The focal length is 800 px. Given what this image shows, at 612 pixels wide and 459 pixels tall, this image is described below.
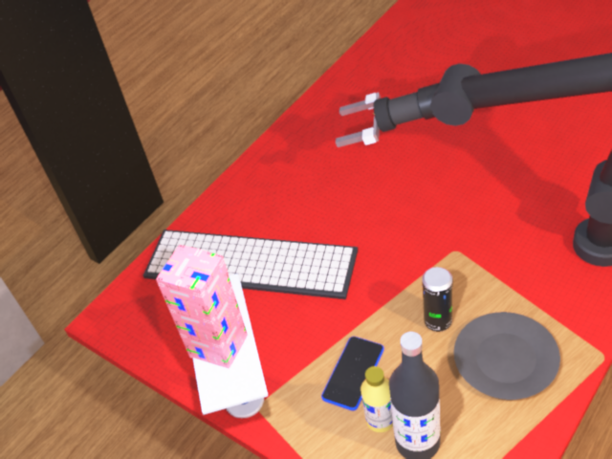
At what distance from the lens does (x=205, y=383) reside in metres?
1.25

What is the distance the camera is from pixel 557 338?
1450 mm

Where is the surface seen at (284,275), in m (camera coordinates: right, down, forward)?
(-0.043, 0.094, 1.613)

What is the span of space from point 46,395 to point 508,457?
167.7cm

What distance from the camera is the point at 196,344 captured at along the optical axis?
124.1 cm

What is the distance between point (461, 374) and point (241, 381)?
41.0 cm

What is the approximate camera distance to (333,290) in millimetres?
1576

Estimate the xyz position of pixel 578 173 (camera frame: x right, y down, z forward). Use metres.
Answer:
(0.584, -0.120, 1.717)

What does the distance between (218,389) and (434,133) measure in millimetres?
896

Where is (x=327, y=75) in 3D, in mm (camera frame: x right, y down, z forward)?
(56, -399, 2066)

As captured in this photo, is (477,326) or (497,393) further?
(477,326)

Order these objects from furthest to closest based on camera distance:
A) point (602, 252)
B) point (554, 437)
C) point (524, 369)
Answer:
1. point (602, 252)
2. point (524, 369)
3. point (554, 437)

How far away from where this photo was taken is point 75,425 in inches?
95.96

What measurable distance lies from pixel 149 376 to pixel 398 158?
738 millimetres

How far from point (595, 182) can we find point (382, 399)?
560 millimetres

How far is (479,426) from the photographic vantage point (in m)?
1.35

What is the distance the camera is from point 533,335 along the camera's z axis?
1.45m

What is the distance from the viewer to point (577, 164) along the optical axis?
5.689 feet

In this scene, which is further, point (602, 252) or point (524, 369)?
point (602, 252)

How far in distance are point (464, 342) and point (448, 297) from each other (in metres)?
0.10

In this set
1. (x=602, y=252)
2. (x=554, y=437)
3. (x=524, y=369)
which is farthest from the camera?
(x=602, y=252)

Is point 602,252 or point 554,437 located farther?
point 602,252

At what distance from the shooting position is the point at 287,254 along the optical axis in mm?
1654
